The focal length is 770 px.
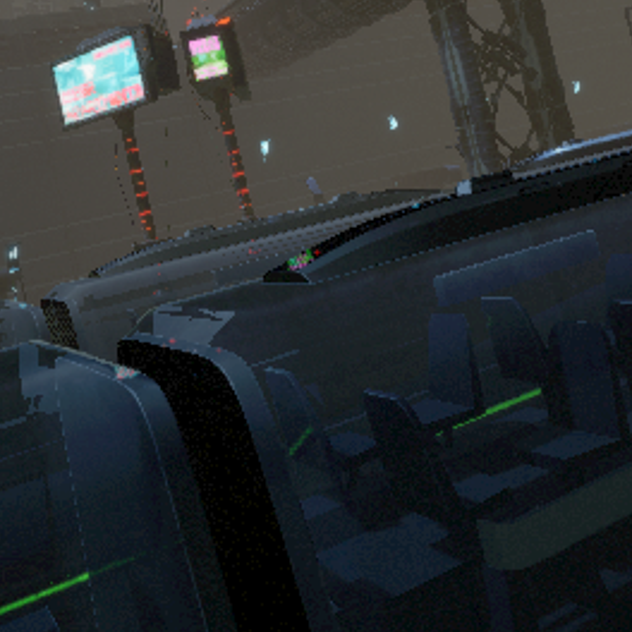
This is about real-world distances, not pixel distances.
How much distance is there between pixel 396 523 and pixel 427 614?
70.7 inches

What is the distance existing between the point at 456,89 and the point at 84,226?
14241 millimetres

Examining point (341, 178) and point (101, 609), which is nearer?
point (101, 609)

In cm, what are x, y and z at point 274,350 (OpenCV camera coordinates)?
(-65, 45, 1133)

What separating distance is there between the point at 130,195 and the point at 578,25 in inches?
1010

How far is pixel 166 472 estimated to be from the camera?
352cm

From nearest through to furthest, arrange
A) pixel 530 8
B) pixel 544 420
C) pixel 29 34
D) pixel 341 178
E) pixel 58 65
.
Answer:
1. pixel 544 420
2. pixel 58 65
3. pixel 530 8
4. pixel 29 34
5. pixel 341 178

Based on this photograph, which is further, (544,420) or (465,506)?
(544,420)

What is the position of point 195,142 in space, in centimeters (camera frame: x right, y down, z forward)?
(-476, -684, 2931)

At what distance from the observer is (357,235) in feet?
16.6

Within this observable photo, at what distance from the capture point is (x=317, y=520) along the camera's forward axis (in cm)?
566

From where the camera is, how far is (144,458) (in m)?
3.72

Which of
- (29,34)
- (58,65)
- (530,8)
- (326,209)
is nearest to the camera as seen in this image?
(326,209)

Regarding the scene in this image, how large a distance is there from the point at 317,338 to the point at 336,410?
1999 mm

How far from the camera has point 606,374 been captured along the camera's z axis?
5270 mm

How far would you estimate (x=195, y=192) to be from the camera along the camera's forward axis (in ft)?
97.2

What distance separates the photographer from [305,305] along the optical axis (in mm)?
13358

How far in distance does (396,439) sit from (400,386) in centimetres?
976

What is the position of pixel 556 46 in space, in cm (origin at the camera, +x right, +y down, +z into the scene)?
(1186, -1360, 3917)

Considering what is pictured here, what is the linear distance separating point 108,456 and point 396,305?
27.9 feet

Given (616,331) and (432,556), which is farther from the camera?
(616,331)

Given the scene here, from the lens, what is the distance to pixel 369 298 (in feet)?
41.0

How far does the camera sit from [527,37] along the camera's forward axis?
20.4 metres
